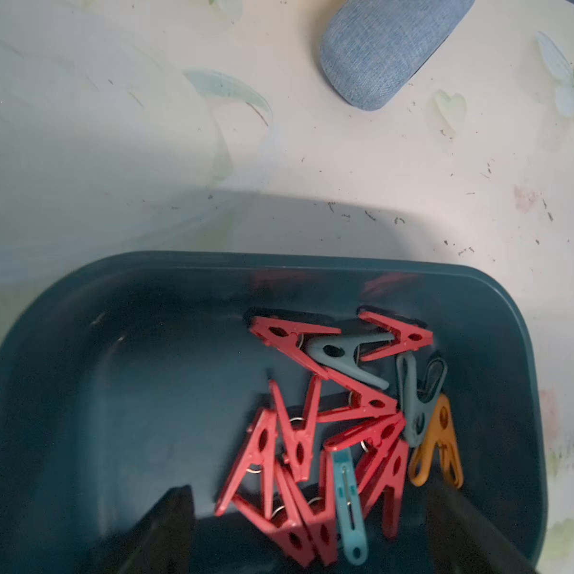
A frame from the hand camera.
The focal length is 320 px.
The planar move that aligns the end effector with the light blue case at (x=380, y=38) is 46 millimeters to the right and 137 millimeters up.
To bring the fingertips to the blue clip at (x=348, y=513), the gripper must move 23 millimeters to the right, 96 millimeters down and 53 millimeters forward.
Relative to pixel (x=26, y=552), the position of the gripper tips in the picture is higher.
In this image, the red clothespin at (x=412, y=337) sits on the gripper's right.
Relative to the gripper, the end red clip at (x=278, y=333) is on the left.
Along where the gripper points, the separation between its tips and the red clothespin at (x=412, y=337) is 128 millimeters.
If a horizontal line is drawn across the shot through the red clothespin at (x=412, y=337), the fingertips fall below it.
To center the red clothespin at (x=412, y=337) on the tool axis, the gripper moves 72 millimeters to the right and 33 millimeters down.
